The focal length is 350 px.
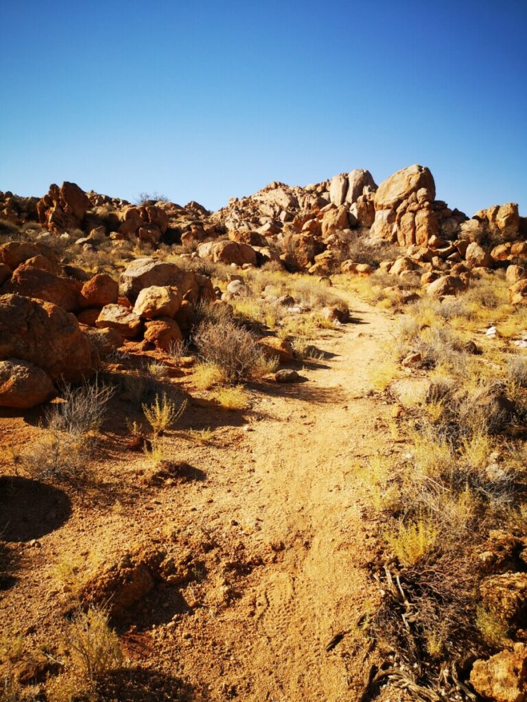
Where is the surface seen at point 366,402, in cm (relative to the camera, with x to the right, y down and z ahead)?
(157, 78, 540)

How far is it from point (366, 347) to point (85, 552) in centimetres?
688

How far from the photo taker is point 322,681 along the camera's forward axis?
203 cm

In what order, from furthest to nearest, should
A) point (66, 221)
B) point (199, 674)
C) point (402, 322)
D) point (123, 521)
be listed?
point (66, 221) → point (402, 322) → point (123, 521) → point (199, 674)

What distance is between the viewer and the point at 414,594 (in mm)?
2428

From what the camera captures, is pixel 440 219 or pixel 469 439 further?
pixel 440 219

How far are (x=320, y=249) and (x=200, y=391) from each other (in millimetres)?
21184

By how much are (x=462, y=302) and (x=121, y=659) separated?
12155 mm

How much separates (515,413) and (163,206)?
37.9m

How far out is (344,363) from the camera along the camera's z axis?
23.6ft

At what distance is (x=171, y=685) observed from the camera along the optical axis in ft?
6.44

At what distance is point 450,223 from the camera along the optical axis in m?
24.7

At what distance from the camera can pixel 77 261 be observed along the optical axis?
16.1 m

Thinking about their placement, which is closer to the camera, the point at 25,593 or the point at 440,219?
the point at 25,593

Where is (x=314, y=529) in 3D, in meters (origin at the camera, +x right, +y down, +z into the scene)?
(0.45, 1.56, 3.08)

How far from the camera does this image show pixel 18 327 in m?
4.38

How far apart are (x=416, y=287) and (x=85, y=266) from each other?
1463 centimetres

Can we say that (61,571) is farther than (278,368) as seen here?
No

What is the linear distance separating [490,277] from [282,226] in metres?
20.8

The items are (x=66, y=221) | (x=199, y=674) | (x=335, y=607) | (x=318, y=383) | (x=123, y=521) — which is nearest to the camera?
(x=199, y=674)

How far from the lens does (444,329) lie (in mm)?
8250

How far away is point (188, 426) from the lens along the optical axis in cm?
459

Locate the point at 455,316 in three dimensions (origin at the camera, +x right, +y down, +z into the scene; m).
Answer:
(5.68, -1.02, 10.41)
